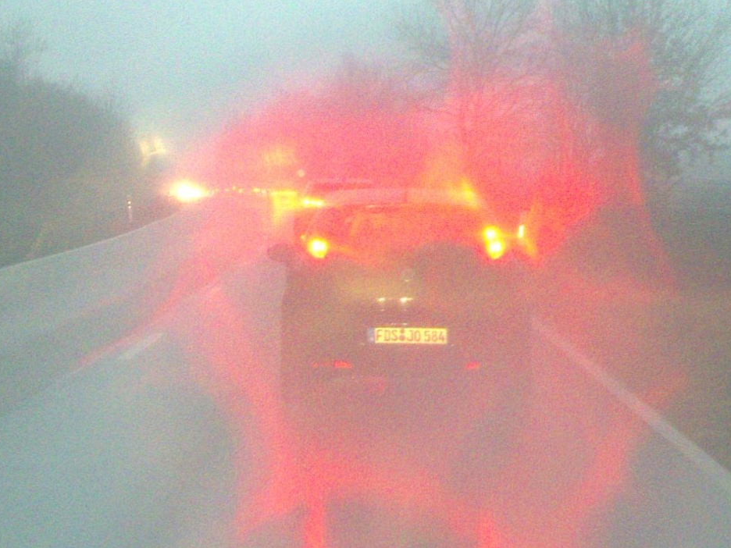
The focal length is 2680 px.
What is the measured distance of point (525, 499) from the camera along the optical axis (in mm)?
16445

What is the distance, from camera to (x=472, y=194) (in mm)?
16713

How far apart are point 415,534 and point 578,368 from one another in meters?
1.43

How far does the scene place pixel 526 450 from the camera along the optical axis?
16.8 meters

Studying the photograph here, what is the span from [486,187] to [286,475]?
85.3 inches

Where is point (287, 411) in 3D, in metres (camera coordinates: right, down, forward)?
(-0.48, 0.85, 16.65)

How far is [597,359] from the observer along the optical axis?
54.5ft

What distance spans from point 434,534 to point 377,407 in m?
0.85

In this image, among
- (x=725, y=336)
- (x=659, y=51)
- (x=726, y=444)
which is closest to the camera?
(x=726, y=444)

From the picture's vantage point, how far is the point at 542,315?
16.7m

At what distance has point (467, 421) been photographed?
653 inches

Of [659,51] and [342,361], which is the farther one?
[659,51]

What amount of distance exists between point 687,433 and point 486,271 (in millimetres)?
1603

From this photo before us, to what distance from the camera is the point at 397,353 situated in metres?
16.6

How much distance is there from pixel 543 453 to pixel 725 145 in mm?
50347

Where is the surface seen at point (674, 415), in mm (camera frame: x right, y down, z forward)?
(1981, 904, 17171)

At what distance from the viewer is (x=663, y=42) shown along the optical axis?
66.2 meters

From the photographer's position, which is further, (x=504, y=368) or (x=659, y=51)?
(x=659, y=51)

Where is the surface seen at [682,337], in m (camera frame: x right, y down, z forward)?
(3.03, 0.60, 25.57)

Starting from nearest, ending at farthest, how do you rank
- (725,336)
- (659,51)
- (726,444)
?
(726,444), (725,336), (659,51)

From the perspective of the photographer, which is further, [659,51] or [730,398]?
[659,51]

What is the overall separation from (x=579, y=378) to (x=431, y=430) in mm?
976

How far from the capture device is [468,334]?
16600 mm
